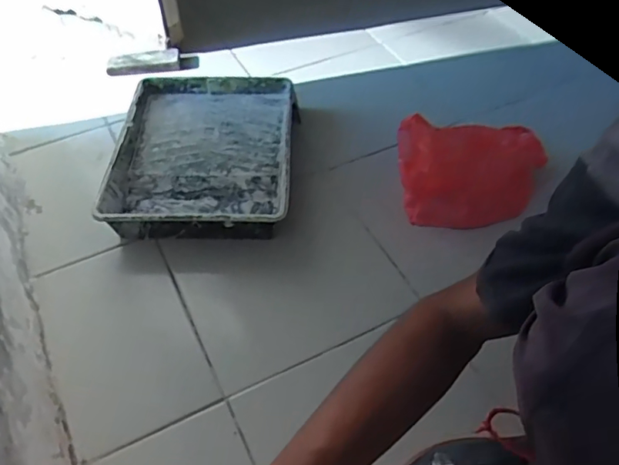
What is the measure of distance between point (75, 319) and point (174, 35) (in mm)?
719

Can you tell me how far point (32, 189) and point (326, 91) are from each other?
596mm

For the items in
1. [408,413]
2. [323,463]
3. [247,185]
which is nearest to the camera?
[323,463]

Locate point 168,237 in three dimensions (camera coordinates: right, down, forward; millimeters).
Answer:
(-218, 8, 832)

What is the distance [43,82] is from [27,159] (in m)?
0.280

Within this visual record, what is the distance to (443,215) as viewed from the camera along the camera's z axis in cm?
83.6

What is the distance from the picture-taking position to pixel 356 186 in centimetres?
89.6

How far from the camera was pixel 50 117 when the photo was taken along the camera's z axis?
1214mm

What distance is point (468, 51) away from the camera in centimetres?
120.6

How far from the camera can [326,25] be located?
1168 millimetres

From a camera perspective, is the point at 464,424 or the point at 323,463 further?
the point at 464,424

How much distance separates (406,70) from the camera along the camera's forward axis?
1.167 meters

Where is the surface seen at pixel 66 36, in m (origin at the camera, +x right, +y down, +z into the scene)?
(-0.534, -0.431, 1.178)

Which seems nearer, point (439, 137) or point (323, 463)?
point (323, 463)

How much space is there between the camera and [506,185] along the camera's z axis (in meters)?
0.817

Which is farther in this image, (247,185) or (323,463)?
(247,185)

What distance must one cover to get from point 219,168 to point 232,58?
0.397 meters

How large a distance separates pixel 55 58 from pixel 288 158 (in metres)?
0.629

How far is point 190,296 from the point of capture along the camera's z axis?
855mm

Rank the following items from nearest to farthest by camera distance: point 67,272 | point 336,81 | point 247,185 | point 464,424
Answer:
point 464,424
point 67,272
point 247,185
point 336,81

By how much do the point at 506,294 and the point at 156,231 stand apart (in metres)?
0.584

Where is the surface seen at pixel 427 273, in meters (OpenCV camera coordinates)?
(0.193, 0.067, 0.874)

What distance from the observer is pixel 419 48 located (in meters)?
1.169
